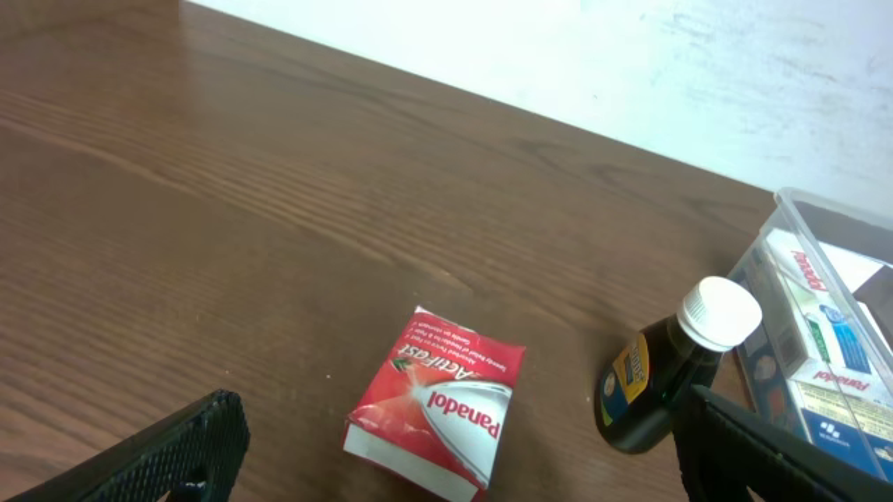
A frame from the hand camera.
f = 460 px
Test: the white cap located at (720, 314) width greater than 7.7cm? No
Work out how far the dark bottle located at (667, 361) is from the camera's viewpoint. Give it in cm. 22.3cm
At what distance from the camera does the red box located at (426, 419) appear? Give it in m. 0.217m
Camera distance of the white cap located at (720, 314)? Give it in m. 0.203m
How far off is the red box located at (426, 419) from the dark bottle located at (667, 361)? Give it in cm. 12.2cm
